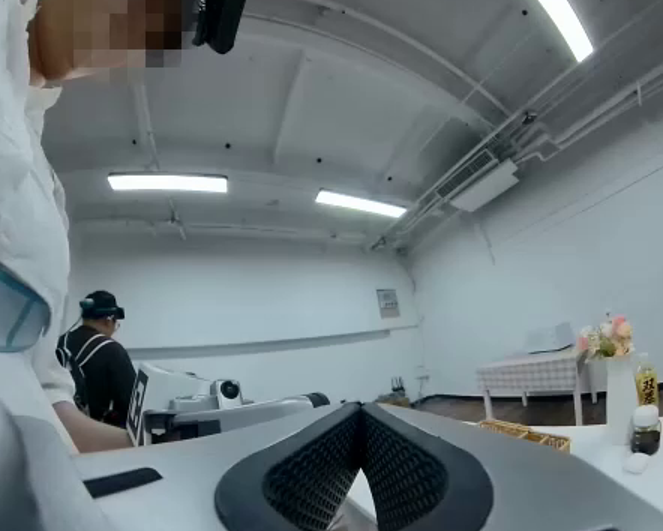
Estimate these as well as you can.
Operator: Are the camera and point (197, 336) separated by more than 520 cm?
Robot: No
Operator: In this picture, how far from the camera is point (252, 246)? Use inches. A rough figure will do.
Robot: Approx. 131 in
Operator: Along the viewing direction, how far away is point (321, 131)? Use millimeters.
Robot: Approx. 2255 mm
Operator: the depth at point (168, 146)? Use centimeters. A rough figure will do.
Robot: Approx. 201 cm
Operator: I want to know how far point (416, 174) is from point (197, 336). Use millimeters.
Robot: Approx. 3608 mm
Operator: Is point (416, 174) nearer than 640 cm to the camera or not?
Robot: Yes
